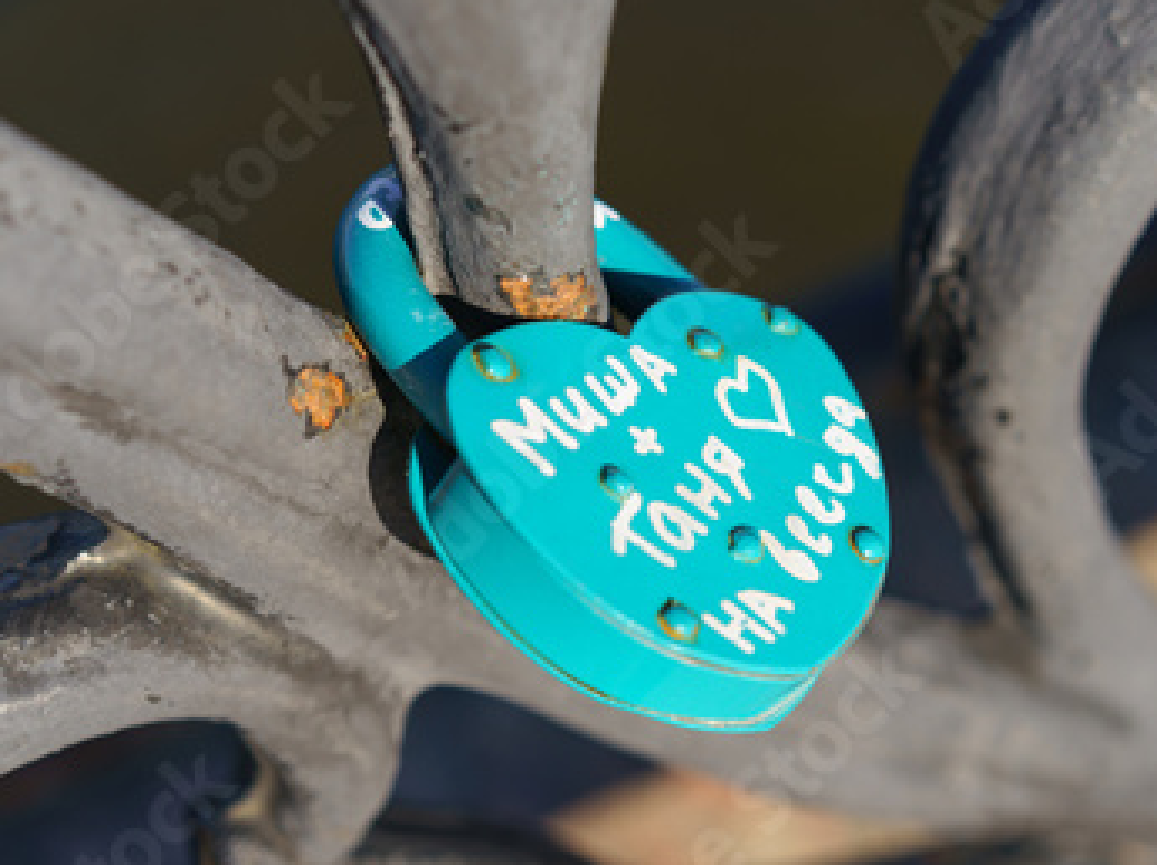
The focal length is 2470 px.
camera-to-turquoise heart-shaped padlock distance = 32 cm
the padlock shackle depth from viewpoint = 32 cm
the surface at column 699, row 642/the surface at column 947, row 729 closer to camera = the surface at column 699, row 642
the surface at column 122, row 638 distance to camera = 33 cm
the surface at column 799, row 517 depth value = 33 cm
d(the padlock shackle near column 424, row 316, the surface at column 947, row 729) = 15 cm
